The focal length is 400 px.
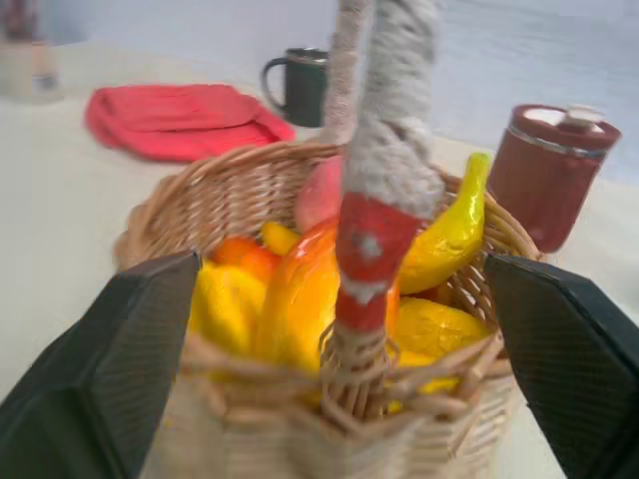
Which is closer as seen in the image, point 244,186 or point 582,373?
point 582,373

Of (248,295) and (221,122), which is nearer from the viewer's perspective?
(248,295)

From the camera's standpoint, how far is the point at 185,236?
0.744ft

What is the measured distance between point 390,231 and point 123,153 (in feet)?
1.499

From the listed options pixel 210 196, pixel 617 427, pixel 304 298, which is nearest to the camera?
pixel 617 427

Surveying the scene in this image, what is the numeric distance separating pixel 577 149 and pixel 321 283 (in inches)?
11.16

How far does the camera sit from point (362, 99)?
0.256 feet

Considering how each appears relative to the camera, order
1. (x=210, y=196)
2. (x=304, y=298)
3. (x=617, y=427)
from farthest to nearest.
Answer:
(x=210, y=196) > (x=304, y=298) > (x=617, y=427)

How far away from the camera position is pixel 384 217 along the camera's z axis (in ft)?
0.250

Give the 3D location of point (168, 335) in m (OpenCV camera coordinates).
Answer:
(-0.030, 0.020, 0.080)

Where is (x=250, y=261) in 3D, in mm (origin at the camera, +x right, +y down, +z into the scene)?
(-37, 13, 222)

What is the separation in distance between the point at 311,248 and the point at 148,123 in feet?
1.375

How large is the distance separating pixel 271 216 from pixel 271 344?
0.135 meters

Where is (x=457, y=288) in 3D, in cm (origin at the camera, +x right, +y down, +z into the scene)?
(8.4, 3.0, 23.3)

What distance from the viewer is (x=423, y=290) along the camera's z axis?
22.2 cm

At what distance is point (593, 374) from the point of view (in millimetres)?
62

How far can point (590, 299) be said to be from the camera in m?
0.068

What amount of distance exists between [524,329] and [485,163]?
0.142 metres

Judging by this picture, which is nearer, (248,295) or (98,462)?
(98,462)

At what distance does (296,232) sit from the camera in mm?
274

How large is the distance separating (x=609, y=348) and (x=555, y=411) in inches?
0.73

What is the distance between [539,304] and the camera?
77 mm

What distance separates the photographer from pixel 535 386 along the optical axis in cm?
7.8
